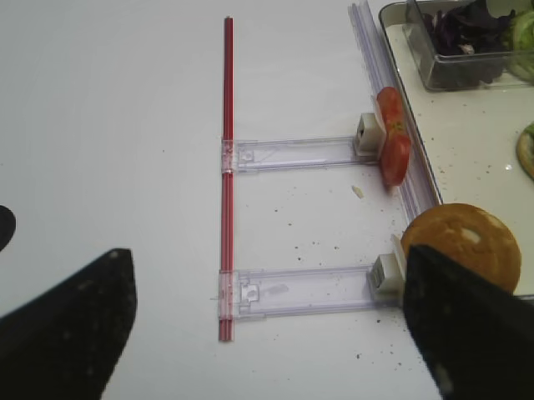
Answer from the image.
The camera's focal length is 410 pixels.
Question: How far do I need to slide sideways to line up with the tomato slice at x=395, y=153 in centimetres? Answer in a sentence.
Answer: The lateral move that lines the hand up with the tomato slice at x=395, y=153 is 11.1 cm to the right.

Question: Tell me whether the jaws would still fall short of the tomato slice at x=395, y=153 once pushed 50 cm along their axis. Write 1 for yes and 0 for no.
Answer: 0

